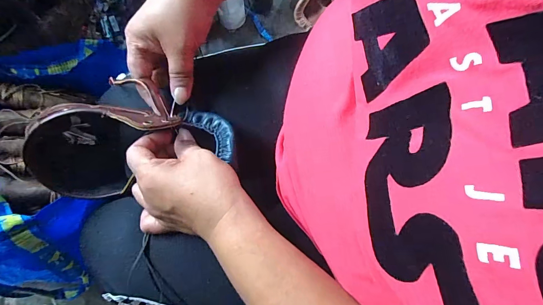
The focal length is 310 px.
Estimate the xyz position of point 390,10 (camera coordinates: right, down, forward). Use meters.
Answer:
(0.063, -0.076, 0.167)

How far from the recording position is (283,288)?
0.216m

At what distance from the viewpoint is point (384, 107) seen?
185 mm

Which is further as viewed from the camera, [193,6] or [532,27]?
[193,6]

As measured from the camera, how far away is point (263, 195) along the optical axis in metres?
0.312

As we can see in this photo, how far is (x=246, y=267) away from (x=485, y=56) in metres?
0.189

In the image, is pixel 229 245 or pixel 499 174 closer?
pixel 499 174

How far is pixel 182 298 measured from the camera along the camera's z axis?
1.010 feet

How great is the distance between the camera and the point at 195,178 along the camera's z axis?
25.4 cm

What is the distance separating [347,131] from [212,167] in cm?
11.8

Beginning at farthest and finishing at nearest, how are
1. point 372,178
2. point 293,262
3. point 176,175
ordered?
point 176,175, point 293,262, point 372,178

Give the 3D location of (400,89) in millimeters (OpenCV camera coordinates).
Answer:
(72, -35, 175)

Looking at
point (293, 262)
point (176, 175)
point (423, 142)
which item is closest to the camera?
point (423, 142)

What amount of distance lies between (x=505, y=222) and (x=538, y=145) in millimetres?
31

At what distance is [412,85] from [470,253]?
0.289 feet

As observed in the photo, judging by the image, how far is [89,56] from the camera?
55.4 cm

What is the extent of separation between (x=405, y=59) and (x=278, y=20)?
733mm

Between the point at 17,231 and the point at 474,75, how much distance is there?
46.4cm

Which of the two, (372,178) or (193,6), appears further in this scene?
(193,6)

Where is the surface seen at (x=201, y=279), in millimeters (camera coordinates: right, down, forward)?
(-68, 124, 306)

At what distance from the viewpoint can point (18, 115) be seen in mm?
551

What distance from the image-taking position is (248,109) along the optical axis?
344 millimetres

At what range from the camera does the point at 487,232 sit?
12.0 cm
